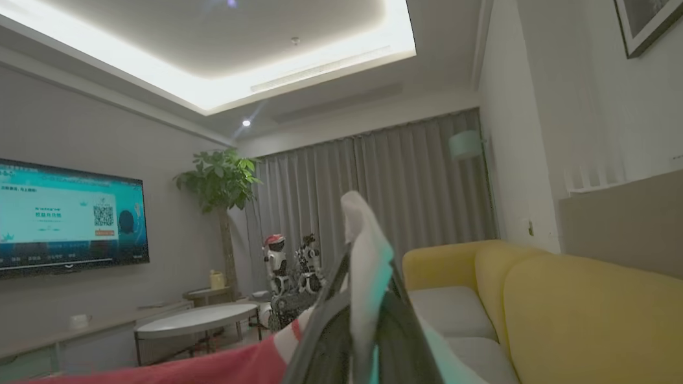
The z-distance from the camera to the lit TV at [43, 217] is 209 cm.
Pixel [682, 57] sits 91 cm from the camera.
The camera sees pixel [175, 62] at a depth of 290 cm.
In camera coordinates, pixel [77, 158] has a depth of 249 cm.
